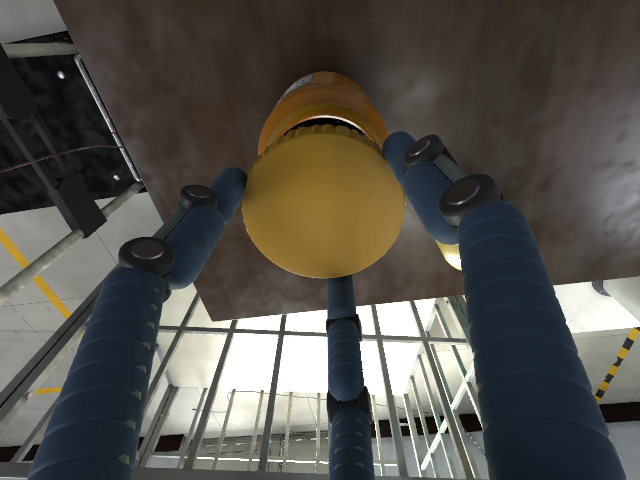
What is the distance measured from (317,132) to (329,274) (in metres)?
0.08

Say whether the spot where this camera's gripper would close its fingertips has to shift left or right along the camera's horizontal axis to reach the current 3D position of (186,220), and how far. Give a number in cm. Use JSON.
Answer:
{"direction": "left", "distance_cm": 5.0}

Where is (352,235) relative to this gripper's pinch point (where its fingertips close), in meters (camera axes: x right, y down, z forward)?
(0.016, 0.011, 0.003)

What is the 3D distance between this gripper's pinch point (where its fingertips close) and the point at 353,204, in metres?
0.02

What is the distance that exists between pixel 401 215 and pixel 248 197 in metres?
0.08

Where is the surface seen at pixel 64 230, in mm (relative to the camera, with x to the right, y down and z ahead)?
(-1050, -39, 1292)

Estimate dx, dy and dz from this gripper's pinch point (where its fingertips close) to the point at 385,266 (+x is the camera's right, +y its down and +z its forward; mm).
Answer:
(89, 50, 271)

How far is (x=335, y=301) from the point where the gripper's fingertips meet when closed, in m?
0.05

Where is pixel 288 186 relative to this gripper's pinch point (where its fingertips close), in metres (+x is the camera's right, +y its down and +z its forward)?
(-0.017, -0.013, -0.011)

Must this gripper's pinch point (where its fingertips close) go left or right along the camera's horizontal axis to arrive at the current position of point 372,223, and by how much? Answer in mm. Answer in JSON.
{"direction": "right", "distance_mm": 26}

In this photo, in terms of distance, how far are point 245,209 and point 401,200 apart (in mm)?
80

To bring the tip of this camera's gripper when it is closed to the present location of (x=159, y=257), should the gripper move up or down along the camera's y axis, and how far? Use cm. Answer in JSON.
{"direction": "down", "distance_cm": 1.8}

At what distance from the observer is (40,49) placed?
0.69 metres

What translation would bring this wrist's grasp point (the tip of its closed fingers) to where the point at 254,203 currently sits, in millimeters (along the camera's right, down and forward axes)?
(-35, -6, -6)

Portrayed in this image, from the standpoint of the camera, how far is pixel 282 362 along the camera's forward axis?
1487mm

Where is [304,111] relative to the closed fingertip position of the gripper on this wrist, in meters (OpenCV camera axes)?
(-0.012, -0.070, 0.036)

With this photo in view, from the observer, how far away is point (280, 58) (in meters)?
0.30

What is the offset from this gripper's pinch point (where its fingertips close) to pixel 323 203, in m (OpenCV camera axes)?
(0.000, -0.006, -0.007)

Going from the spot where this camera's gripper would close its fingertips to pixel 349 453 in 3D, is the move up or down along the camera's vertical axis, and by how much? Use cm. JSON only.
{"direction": "down", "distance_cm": 8.8}

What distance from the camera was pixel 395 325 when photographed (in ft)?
4.40
